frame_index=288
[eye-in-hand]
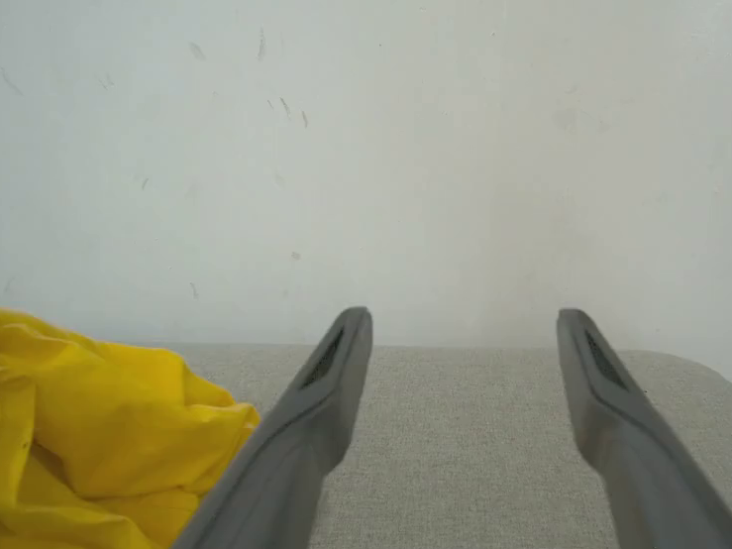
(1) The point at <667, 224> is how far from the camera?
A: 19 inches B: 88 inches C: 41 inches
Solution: A
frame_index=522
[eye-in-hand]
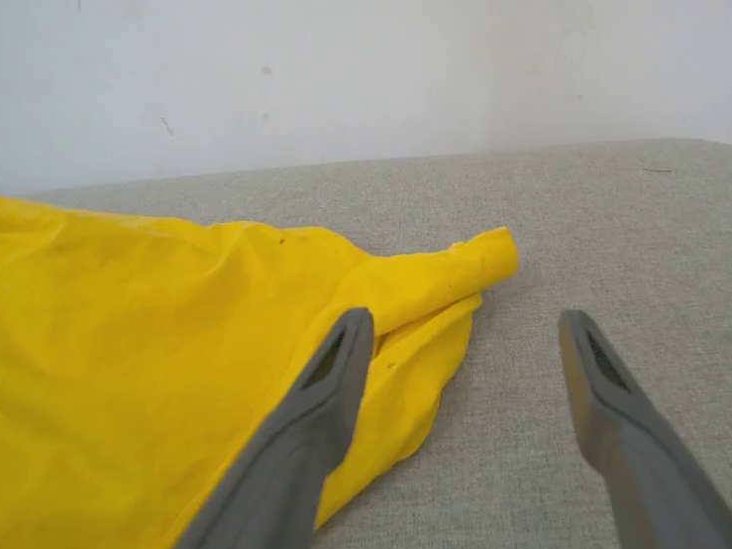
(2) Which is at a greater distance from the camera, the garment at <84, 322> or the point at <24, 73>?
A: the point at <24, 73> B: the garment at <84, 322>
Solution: A
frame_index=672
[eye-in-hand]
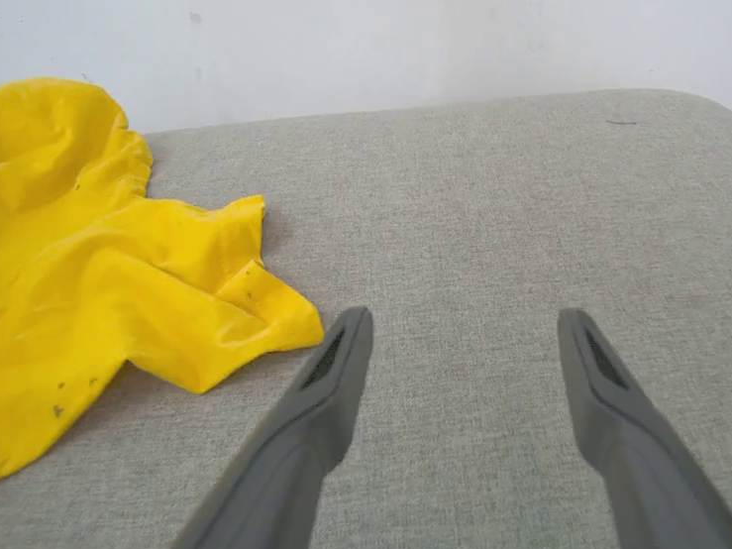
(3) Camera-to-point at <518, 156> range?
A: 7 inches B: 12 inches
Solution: B
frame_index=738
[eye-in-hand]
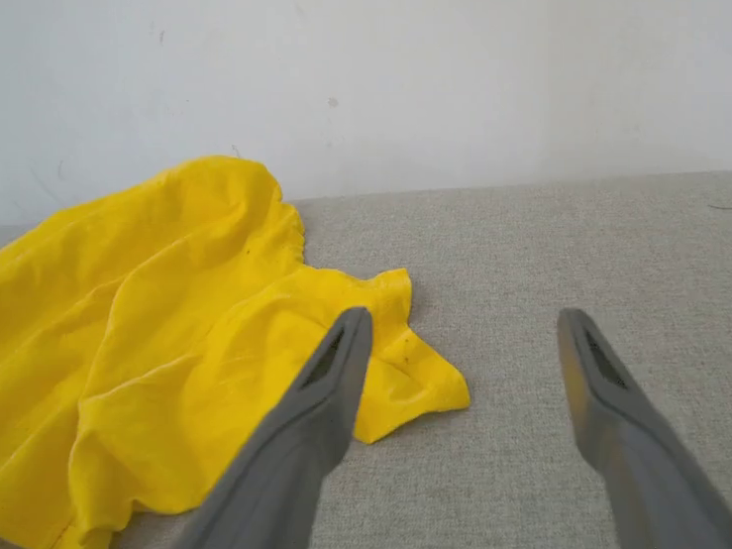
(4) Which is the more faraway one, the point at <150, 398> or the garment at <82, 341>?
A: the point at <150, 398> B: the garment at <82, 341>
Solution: B
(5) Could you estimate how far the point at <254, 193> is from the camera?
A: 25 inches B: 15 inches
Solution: B
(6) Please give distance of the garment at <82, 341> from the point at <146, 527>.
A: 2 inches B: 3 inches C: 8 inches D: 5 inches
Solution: D
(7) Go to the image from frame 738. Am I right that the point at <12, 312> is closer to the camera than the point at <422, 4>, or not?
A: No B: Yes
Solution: B
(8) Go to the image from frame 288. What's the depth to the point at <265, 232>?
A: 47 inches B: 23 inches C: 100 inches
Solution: B
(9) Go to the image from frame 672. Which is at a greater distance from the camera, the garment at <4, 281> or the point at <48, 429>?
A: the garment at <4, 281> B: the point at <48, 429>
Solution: A
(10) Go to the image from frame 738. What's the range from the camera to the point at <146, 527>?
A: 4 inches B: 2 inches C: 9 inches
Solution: C
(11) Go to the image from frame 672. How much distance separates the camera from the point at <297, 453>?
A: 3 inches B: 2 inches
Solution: A
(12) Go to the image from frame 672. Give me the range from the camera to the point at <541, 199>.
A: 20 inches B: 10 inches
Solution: B
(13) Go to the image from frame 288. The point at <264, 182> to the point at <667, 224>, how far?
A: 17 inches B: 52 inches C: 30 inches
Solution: A
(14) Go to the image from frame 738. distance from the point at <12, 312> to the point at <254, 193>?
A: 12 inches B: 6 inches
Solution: B
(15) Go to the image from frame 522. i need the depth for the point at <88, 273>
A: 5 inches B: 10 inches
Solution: B
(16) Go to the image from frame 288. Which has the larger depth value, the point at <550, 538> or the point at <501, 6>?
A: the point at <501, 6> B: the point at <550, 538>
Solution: A
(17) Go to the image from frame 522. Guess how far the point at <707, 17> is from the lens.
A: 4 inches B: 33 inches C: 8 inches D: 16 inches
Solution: D
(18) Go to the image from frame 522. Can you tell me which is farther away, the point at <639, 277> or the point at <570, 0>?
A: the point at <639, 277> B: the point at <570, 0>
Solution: B
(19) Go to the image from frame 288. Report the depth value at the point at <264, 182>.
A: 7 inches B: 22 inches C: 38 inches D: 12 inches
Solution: B
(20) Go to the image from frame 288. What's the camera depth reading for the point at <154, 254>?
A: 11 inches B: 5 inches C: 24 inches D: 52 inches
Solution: C
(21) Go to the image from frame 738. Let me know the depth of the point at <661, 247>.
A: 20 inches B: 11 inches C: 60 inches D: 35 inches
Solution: B
